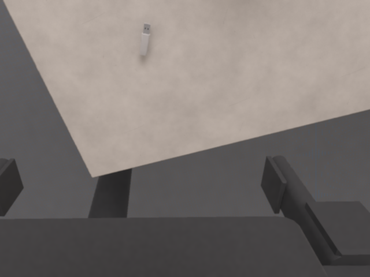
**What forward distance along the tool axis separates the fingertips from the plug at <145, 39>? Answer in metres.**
0.274 metres

